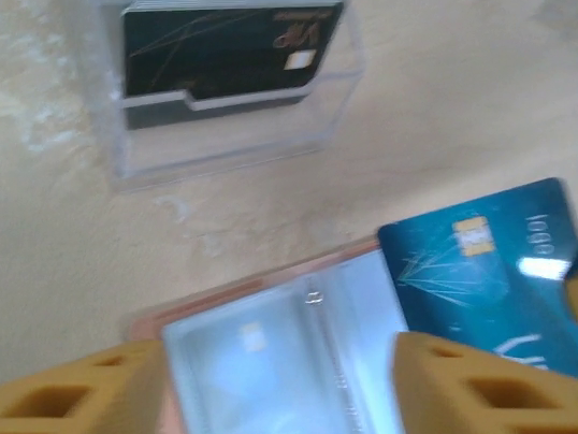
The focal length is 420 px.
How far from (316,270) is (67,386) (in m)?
0.137

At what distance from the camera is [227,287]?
18.1 cm

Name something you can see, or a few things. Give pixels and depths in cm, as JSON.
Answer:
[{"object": "credit card", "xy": [485, 269], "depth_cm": 12.6}]

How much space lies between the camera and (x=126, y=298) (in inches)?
6.39

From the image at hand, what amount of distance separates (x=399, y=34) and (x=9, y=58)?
0.211 metres

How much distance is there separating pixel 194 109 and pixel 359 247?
105 millimetres

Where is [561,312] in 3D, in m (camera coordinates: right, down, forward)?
(0.079, 0.027, 0.125)

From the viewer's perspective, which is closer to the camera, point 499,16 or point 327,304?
point 327,304

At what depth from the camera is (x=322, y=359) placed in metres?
0.187

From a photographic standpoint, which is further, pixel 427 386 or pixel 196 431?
pixel 196 431

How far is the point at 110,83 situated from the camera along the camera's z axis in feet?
0.526

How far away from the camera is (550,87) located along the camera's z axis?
0.316 metres

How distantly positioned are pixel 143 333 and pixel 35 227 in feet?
0.188

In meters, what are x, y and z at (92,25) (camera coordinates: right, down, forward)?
(-0.086, -0.084, 0.175)

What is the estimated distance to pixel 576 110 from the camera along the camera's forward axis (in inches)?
12.78

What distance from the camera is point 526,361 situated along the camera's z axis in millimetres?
127

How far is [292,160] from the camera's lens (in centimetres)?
20.7

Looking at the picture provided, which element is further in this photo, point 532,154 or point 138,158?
point 532,154
